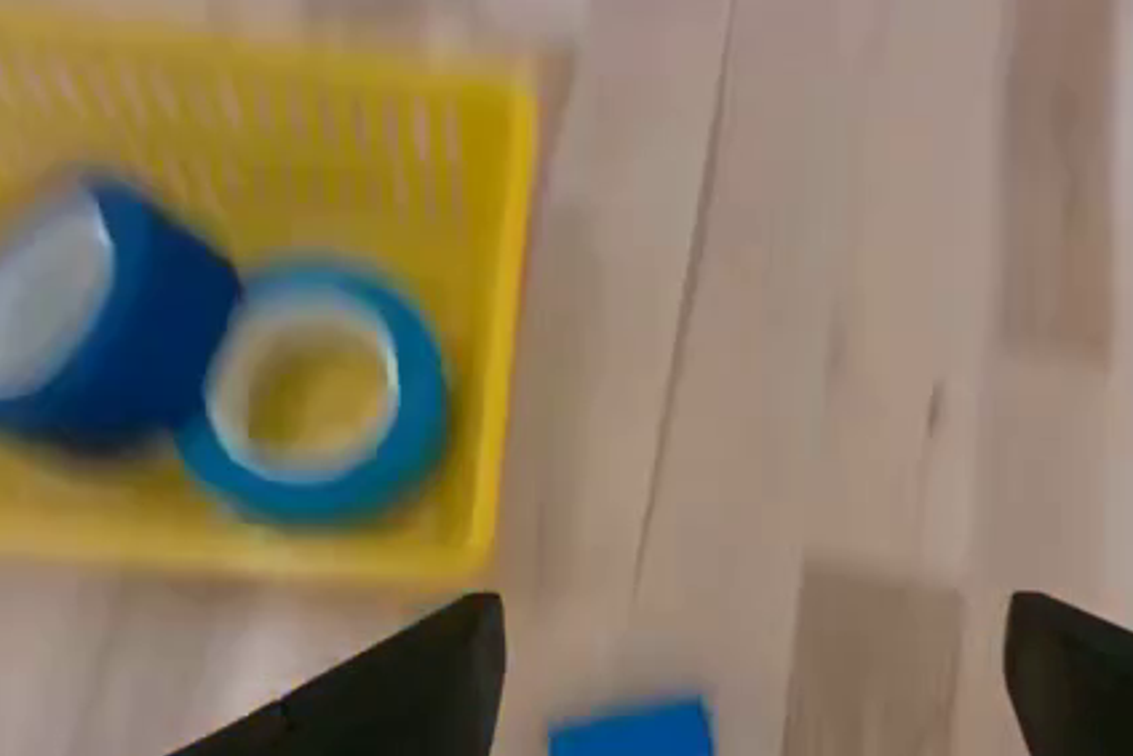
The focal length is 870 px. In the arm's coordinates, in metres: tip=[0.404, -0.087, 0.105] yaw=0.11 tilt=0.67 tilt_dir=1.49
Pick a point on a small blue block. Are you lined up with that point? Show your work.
Small blue block: pixel (631, 746)
Where the gripper would land if lowered vertically: (655, 690)
Error right in the image ≈ -0.008 m
Error up in the image ≈ -0.014 m
Image right, in the arm's axes = (cos(yaw), sin(yaw)) = (cos(0.11), sin(0.11)) = (0.994, 0.110)
Image up, in the arm's axes = (-sin(yaw), cos(yaw)) = (-0.110, 0.994)
Move = error right · image right + error up · image up = -0.008 · (0.994, 0.110) + (-0.014) · (-0.110, 0.994) = (-0.006, -0.015) m
New position = tip + move = (0.404, -0.087) + (-0.006, -0.015) = (0.398, -0.102) m
Distance to move = √((-0.006)² + (-0.015)²) = 0.016 m
Lined up (within 0.02 m)? 0.016 < 0.02, so yes
